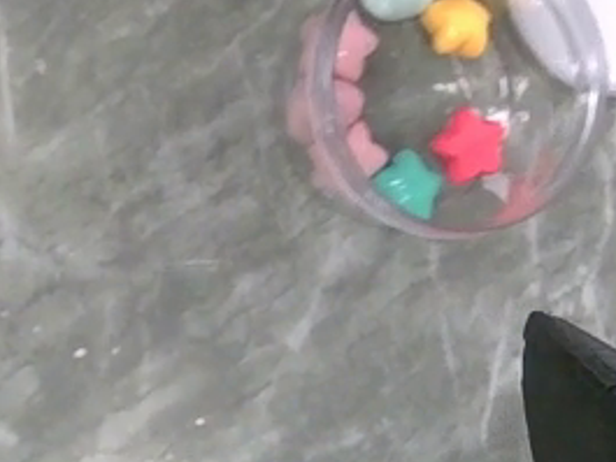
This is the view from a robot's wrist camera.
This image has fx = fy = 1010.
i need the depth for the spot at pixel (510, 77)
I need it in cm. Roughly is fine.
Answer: ~34cm
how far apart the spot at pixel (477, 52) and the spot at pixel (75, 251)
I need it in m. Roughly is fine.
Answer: ~0.14m
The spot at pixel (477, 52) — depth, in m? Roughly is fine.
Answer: ~0.32m
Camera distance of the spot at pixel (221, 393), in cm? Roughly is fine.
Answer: ~32cm
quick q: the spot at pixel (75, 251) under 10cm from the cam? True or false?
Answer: false
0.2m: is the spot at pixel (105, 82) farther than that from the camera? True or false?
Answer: true
